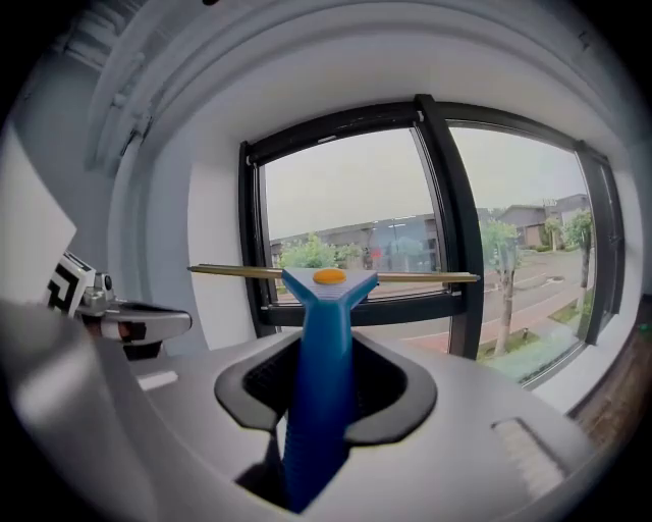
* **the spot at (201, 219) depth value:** 457 mm.
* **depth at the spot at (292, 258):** 725 mm.
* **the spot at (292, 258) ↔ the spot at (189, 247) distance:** 430 mm.
